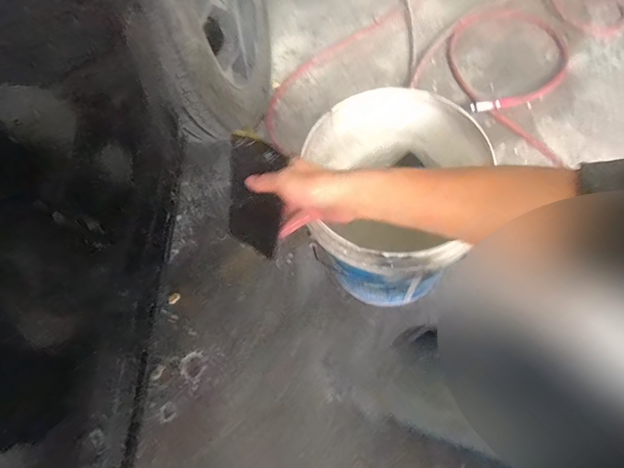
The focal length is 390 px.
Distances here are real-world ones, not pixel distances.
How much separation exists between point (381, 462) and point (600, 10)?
1.376 metres

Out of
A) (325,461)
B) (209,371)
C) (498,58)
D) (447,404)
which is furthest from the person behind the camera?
(498,58)

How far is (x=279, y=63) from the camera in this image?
1184mm

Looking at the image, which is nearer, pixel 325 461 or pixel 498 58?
pixel 325 461

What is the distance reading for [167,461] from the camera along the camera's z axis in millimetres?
781

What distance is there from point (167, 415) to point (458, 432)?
1.983 feet

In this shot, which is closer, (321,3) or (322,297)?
(322,297)

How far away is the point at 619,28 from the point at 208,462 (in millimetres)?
1536

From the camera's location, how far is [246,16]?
1.000 metres

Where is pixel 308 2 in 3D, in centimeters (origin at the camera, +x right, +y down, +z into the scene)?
(-1.0, -76.2, 127.1)

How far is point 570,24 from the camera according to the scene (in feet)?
3.661

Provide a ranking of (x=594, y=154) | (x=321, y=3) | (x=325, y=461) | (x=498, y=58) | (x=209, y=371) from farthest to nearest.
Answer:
(x=321, y=3)
(x=498, y=58)
(x=594, y=154)
(x=209, y=371)
(x=325, y=461)

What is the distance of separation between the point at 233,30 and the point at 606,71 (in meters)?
1.033

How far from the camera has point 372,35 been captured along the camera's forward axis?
116.1 centimetres

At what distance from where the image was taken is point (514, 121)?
3.291 feet

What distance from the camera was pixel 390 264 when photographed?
1.813ft

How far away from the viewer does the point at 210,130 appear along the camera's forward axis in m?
0.823

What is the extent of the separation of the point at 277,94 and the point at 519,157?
688 millimetres

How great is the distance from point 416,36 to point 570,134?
0.522m

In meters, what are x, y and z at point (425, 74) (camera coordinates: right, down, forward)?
(0.333, -0.470, 1.114)

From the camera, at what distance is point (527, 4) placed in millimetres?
1206

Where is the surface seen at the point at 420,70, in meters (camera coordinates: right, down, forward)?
(0.321, -0.482, 1.120)

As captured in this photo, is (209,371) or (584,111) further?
(584,111)
